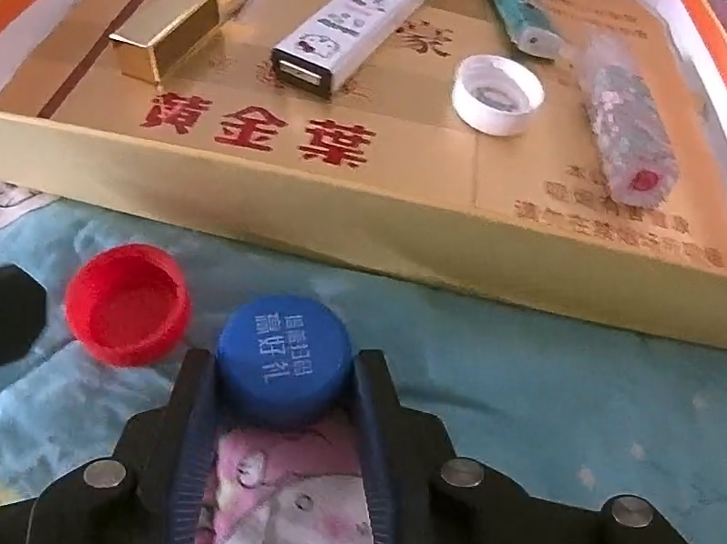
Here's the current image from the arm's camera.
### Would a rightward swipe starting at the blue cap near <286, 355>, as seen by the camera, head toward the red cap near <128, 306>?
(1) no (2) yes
(1) no

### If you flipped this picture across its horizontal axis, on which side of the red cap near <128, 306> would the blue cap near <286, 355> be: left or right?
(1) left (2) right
(2) right

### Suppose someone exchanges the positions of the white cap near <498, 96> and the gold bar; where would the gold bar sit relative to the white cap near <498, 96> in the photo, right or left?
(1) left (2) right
(2) right

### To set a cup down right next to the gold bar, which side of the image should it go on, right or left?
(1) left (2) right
(1) left

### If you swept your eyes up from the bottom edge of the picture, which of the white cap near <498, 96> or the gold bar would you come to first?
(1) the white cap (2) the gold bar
(1) the white cap

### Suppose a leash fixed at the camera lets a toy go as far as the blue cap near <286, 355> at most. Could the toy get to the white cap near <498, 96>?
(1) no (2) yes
(1) no

